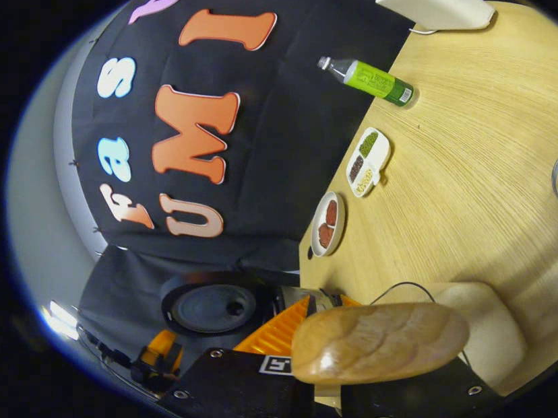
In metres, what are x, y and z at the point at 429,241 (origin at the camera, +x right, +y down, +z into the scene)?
(0.210, 0.055, 0.249)

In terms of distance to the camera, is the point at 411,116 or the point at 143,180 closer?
the point at 411,116

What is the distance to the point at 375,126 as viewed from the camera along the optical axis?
492 millimetres

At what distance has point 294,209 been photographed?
2.928ft

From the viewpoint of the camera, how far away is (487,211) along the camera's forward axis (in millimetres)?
157

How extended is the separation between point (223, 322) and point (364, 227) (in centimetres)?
40.8

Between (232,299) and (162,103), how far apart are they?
2.230 feet

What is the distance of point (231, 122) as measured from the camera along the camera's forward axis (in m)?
0.623

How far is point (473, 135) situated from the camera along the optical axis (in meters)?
0.182

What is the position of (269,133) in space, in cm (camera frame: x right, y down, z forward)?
(-3.6, -26.9, 65.0)

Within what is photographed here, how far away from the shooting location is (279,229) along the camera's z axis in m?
0.986

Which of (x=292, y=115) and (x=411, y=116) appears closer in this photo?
(x=411, y=116)

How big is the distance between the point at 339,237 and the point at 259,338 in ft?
1.633

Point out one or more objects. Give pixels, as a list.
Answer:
- brown wooden spoon [380, 342]

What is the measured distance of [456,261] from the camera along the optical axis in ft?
0.624

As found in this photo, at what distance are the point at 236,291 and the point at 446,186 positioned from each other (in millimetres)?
418

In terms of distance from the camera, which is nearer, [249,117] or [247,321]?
[247,321]

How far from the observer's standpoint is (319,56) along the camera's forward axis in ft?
1.477
